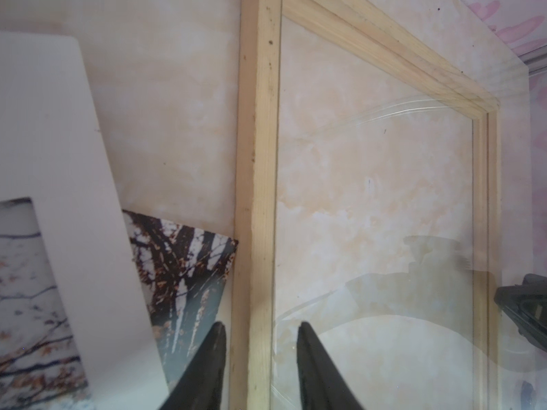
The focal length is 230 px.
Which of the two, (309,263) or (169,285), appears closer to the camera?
(169,285)

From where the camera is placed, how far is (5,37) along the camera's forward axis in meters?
0.076

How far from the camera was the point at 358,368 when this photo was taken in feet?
0.581

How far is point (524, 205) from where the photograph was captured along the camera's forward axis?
0.417 m

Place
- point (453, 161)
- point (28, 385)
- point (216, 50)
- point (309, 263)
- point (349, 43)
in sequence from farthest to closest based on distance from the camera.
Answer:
point (453, 161) → point (349, 43) → point (309, 263) → point (216, 50) → point (28, 385)

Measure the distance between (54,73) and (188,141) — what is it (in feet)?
0.174

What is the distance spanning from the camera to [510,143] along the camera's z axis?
0.383m

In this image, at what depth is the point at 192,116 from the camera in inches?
4.43

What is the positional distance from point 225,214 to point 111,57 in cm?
8.1

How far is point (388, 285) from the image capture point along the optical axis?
20.0cm

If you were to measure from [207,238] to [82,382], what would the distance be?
0.229 feet

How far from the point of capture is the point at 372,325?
0.615 ft

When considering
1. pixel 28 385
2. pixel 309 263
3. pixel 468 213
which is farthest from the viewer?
pixel 468 213

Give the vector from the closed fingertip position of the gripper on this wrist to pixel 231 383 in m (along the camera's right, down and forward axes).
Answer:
(-0.016, 0.038, 0.028)

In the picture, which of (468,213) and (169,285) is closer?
(169,285)

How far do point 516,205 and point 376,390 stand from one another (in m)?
0.392

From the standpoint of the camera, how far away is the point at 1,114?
75 millimetres

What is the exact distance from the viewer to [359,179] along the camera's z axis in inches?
7.12

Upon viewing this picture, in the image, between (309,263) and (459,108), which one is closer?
(309,263)

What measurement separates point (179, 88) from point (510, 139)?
0.498 meters

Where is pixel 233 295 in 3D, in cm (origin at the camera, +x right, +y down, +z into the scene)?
(-2.2, 4.5, 12.2)

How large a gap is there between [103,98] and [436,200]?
0.937ft

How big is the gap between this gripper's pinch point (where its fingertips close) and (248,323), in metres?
0.021

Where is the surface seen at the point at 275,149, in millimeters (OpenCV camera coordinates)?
(1, -27, 120)

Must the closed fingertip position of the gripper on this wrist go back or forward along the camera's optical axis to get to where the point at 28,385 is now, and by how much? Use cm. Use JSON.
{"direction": "back", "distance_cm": 1.7}

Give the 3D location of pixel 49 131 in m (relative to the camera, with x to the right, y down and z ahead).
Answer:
(-0.083, -0.026, 0.081)

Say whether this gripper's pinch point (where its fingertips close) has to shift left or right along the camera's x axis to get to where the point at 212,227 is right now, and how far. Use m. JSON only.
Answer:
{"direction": "left", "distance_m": 0.025}
